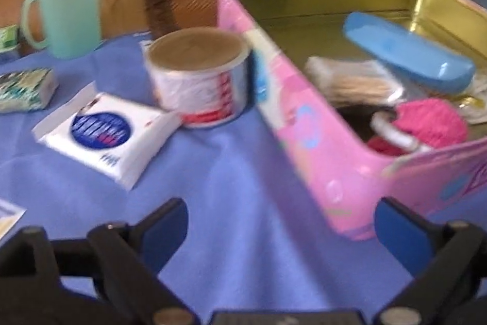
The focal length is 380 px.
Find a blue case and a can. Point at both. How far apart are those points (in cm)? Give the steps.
Blue case: pixel (425, 61), depth ≈ 29.2 cm
Can: pixel (199, 68), depth ≈ 27.8 cm
Offset in the image plane ≈ 17.6 cm
Depth offset = 29.2 - 27.8 = 1.4 cm
Straight-line distance = √(offset in the image plane² + depth offset²) = √(17.6² + 1.4²) = 17.7 cm
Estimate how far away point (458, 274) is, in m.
0.071
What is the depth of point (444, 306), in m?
0.063
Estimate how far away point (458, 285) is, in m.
0.069
